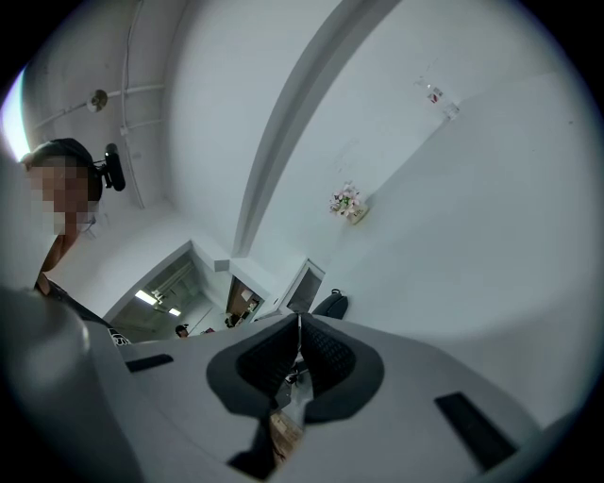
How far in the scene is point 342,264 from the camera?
52.0 cm

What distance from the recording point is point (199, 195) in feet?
4.249

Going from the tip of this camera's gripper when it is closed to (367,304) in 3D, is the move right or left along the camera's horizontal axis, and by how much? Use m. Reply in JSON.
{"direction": "right", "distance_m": 0.143}

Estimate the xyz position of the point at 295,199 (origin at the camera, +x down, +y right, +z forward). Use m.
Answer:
(-0.307, -0.041, 1.026)

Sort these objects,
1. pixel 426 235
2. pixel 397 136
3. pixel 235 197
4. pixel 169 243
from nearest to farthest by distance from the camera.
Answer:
pixel 426 235 → pixel 397 136 → pixel 235 197 → pixel 169 243

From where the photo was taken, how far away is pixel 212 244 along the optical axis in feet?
5.619

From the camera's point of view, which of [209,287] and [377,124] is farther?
[209,287]

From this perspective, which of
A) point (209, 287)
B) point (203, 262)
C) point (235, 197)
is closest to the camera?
point (235, 197)

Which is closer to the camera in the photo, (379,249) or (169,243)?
(379,249)

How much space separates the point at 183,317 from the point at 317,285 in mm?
5418

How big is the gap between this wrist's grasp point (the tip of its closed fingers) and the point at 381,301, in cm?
21.3

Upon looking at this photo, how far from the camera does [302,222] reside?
1121 millimetres

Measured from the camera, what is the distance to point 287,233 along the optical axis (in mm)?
1264

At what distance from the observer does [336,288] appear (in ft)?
1.387

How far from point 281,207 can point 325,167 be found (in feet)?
1.545

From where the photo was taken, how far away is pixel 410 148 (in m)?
0.540

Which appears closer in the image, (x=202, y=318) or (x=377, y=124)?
(x=377, y=124)

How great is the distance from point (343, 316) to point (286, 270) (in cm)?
133.0

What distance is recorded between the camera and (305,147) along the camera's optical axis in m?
0.777

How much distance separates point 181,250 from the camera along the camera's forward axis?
1584 mm

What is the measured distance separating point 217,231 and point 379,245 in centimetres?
166.6

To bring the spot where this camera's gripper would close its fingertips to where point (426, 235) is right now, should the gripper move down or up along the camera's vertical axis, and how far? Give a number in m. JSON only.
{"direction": "up", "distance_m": 0.064}

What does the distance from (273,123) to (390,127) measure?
0.622 m

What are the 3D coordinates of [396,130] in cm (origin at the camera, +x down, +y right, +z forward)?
(-54.6, 47.1, 52.1)

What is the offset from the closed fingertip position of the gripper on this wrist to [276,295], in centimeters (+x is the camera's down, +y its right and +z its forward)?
(42.3, -21.4, 108.0)

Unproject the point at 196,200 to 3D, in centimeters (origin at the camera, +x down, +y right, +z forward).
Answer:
(-46.0, -118.3, 137.1)

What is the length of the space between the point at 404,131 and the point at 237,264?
6.538 ft
